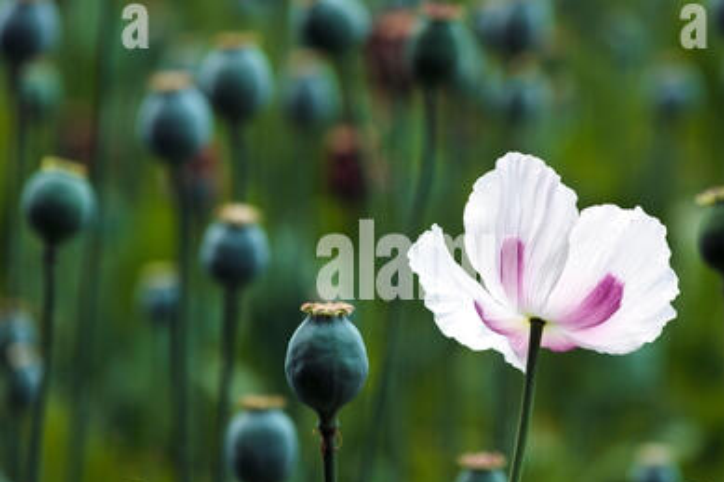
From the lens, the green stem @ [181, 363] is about 57 inches away.
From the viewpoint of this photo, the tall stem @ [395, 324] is 55 inches away.
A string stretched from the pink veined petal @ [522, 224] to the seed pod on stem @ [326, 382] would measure 4 inches.
